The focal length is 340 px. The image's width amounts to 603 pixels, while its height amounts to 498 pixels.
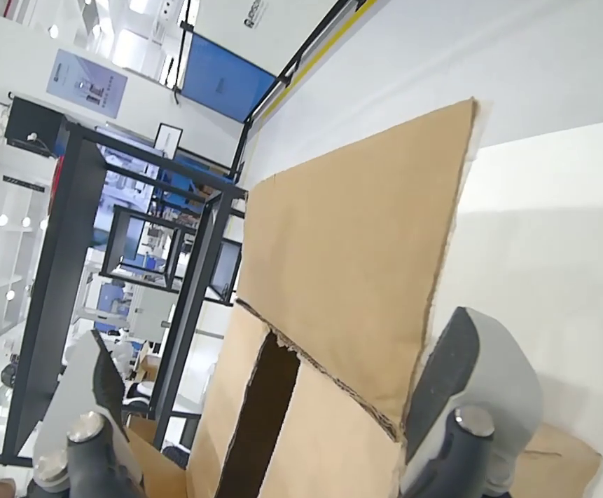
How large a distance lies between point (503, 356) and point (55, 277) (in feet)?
2.766

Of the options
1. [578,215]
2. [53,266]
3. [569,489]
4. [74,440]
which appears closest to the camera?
[74,440]

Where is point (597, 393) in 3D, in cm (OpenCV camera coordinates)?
(18.0, 8.7, 19.3)

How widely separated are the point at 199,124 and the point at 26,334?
285.5 centimetres

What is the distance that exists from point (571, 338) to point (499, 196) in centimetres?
14.1

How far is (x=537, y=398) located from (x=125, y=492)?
0.301 ft

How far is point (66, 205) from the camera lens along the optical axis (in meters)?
0.673

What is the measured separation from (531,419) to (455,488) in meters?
0.027

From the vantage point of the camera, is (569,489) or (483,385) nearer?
(483,385)

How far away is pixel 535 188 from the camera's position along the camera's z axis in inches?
11.12

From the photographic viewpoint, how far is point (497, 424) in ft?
0.238

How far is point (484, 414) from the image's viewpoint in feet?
0.231

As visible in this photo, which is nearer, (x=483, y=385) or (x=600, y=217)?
(x=483, y=385)

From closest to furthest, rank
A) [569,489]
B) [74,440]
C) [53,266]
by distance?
1. [74,440]
2. [569,489]
3. [53,266]

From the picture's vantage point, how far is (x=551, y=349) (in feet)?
0.738

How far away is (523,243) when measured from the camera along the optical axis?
0.274 metres

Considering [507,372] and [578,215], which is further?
[578,215]

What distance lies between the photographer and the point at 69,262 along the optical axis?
763 millimetres

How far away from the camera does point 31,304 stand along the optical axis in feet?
2.102

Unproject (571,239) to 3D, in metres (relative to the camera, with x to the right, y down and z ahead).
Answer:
(0.192, -0.006, 0.241)

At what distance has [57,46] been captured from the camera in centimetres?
277.8

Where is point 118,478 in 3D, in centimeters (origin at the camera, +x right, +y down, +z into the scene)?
(-3.8, 4.7, 6.2)

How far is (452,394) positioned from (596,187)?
0.810ft
